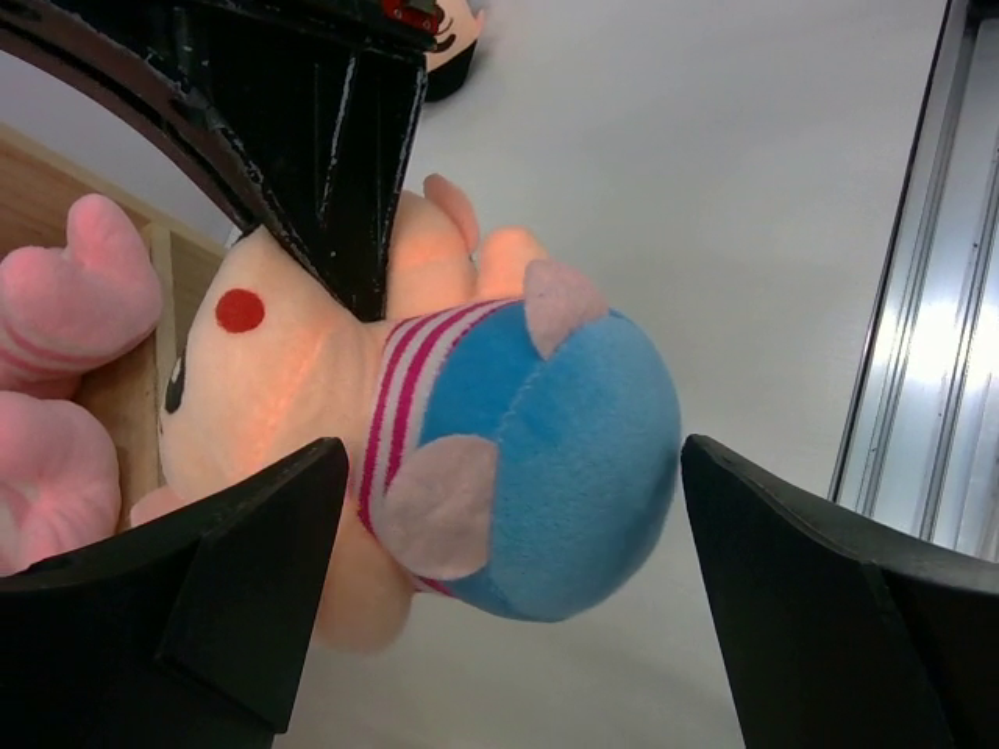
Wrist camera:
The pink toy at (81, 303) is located 28.3 centimetres from the end effector's fingertips.
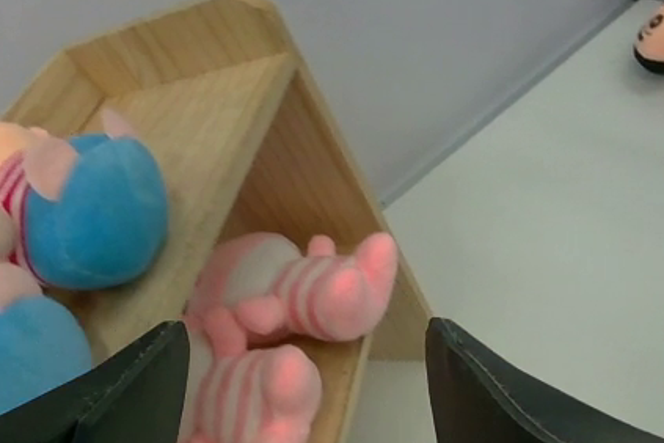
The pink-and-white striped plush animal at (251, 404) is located 30.9 centimetres from the end effector's fingertips.
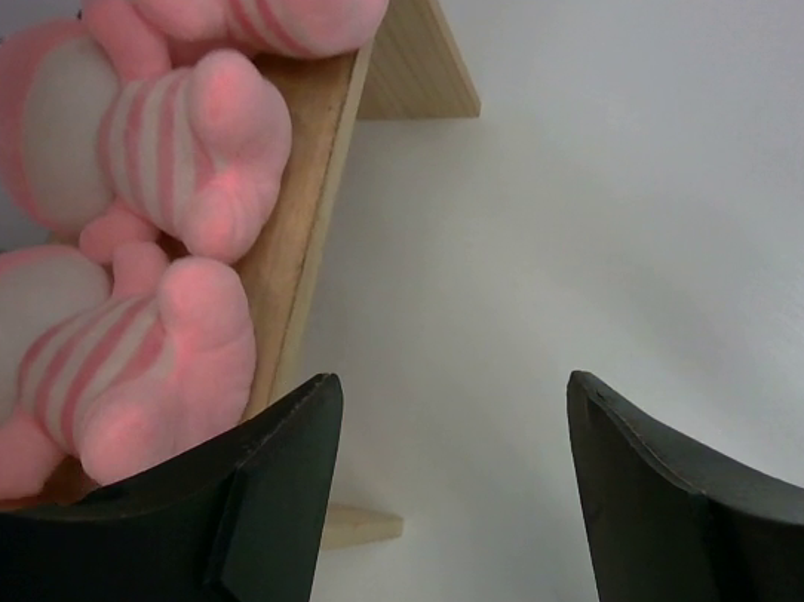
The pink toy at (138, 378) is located 14.9 centimetres from the end effector's fingertips.
